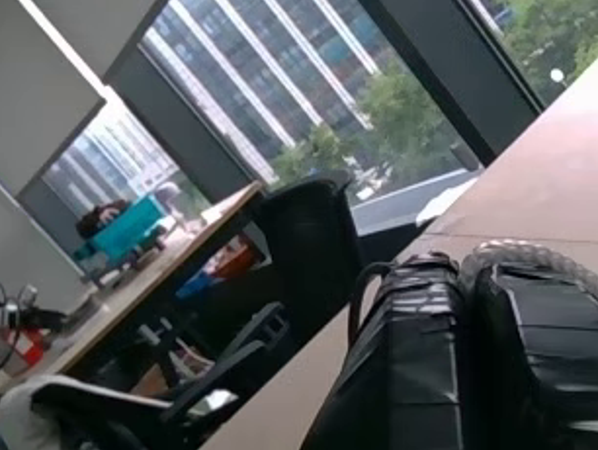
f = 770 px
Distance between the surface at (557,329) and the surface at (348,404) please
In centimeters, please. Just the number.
2.1

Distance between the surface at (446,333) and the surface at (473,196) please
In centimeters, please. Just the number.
71.9

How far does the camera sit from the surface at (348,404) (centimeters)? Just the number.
6.9

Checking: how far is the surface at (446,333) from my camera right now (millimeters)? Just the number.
73

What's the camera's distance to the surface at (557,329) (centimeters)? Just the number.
7.1

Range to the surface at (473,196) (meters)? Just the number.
0.772

